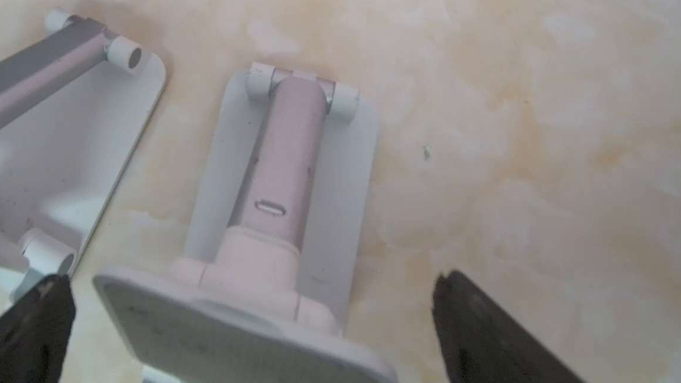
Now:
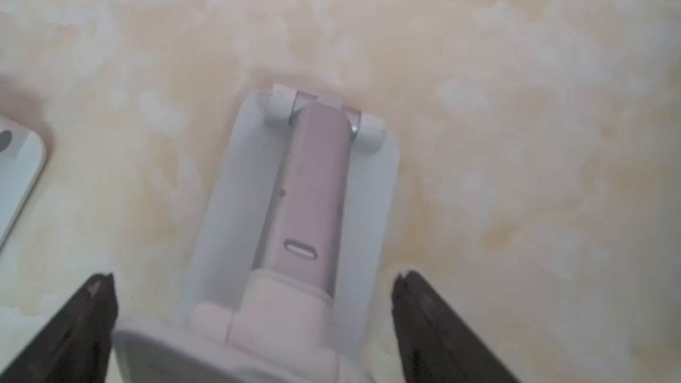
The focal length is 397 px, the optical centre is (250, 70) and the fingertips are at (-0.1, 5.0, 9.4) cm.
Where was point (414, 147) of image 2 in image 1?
[522, 73]
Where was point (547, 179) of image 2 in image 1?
[655, 104]
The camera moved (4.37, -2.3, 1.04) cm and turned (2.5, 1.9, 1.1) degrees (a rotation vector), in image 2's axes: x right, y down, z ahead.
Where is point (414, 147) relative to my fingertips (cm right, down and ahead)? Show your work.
Same point in image 1: (522, 73)
Lens distortion: small
With the camera's turn undone = (522, 73) rotated by (-2.5, -1.9, -1.1) degrees = (504, 85)
Parallax in x = 504 - 414 = 90 px
Pixels from centre = 504 - 250 = 254 px
Depth = (focal length * move right - pixels from centre * move ahead) / parallax = (397 * 4.37 - 254 * 1.04) / 90 = (1734.89 - 264.16) / 90 = 1470.73 / 90 = 16.3 cm
Right of the camera: about 6.8 cm
Down from the camera: about 2.9 cm
Offset = (right, down, depth) - fingertips = (6.8, 2.9, 16.3) - (-0.1, 5.0, 9.4) = (6.9, -2.1, 6.9) cm
If I closed now, would that point be between the fingertips? no
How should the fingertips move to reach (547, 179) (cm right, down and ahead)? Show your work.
Same point in image 1: (655, 104)
Lens distortion: small
With the camera's turn undone = (655, 104) rotated by (-2.5, -1.9, -1.1) degrees = (631, 113)
Parallax in x = 631 - 547 = 84 px
Pixels from centre = 631 - 250 = 381 px
Depth = (focal length * move right - pixels from centre * move ahead) / parallax = (397 * 4.37 - 381 * 1.04) / 84 = (1734.89 - 396.24) / 84 = 1338.65 / 84 = 15.9 cm
Right of the camera: about 12.0 cm
Down from the camera: about 4.0 cm
Offset = (right, down, depth) - fingertips = (12.0, 4.0, 15.9) - (-0.1, 5.0, 9.4) = (12.1, -1.0, 6.5) cm
If I closed now, would that point be between the fingertips? no
